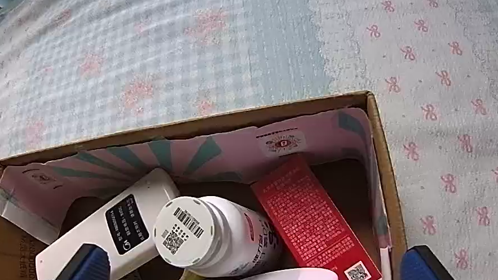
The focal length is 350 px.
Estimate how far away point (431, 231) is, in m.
0.229
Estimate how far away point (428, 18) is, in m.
0.287
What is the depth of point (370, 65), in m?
0.290
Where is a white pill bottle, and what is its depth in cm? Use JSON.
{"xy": [209, 234], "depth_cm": 17.6}
